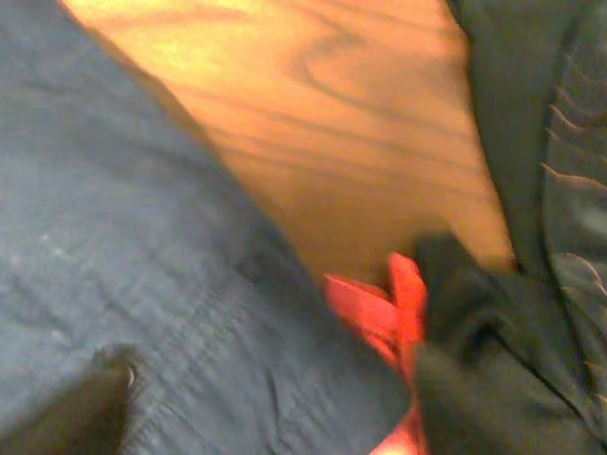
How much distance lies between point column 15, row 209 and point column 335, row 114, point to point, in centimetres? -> My estimate is 18.0cm.
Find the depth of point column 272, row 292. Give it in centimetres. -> It's 19.3cm away.
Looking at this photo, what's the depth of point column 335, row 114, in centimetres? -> Roughly 24.6cm from the viewpoint.
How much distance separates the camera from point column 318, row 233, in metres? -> It's 0.228m away.
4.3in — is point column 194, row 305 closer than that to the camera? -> No.
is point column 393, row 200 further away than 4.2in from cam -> Yes.
